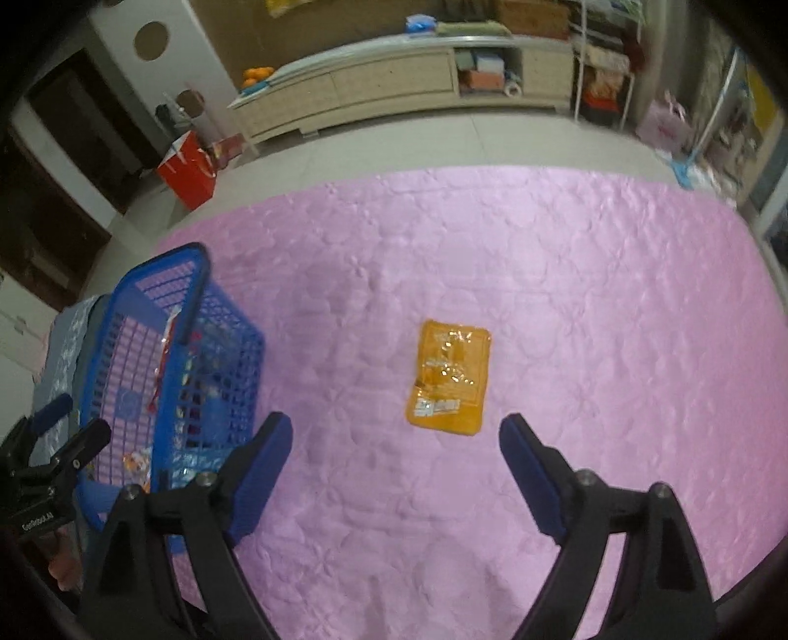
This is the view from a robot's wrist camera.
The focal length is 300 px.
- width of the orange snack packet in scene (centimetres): 5.8
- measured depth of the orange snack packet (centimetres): 23.1
